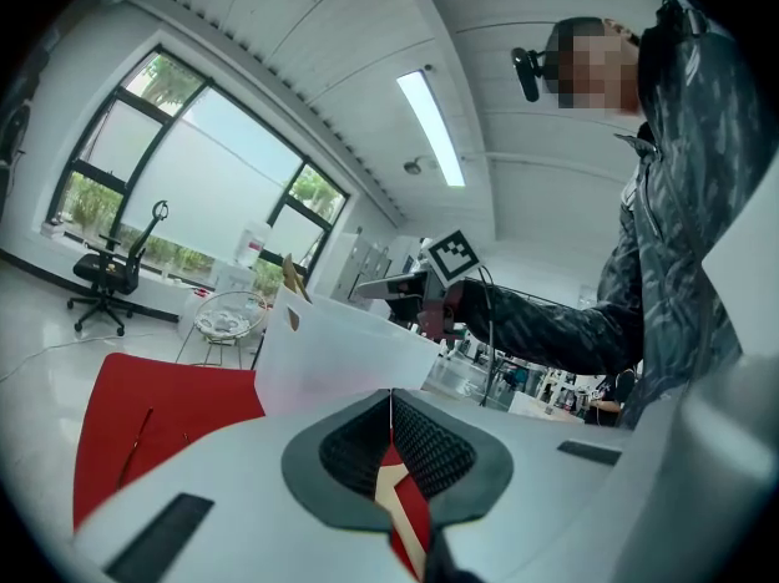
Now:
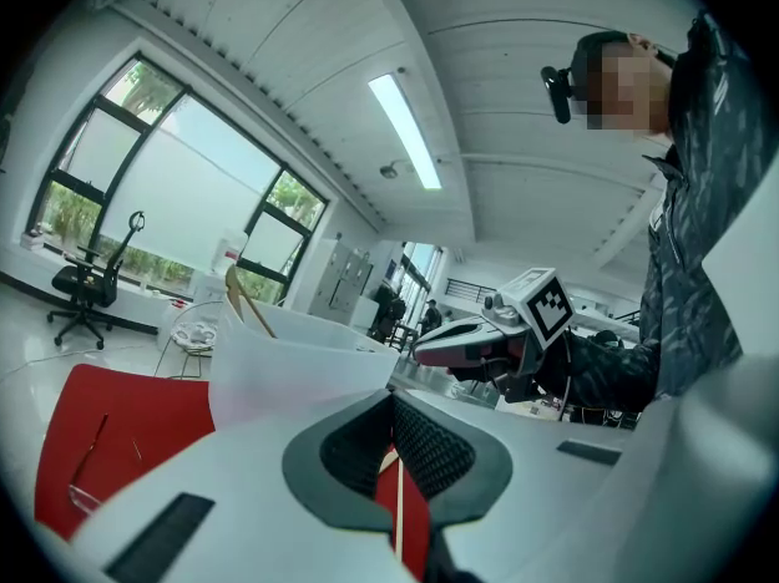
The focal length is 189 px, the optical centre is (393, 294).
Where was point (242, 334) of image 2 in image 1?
[321, 322]
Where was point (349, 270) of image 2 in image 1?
[368, 265]
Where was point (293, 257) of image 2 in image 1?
[313, 250]
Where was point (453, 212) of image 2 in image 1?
[474, 210]
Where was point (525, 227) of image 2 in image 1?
[546, 227]
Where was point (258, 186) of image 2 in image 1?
[280, 178]
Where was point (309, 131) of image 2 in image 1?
[332, 125]
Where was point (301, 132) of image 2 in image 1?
[323, 126]
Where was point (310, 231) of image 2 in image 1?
[331, 224]
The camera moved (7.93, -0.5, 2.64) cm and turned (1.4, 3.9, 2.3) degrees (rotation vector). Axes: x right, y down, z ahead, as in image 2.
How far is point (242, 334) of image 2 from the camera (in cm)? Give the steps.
In image 1: (321, 322)
Lens distortion: too large to triangulate
Depth ≈ 19.3 cm
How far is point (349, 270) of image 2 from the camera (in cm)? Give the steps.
In image 1: (368, 265)
Lens distortion: small
Corrected for the turn = (368, 265) rotated by (-1.4, -3.9, -2.3) degrees = (354, 271)
Parallax in x = 354 - 349 = 5 px, too small to triangulate
Depth ≈ 299.1 cm
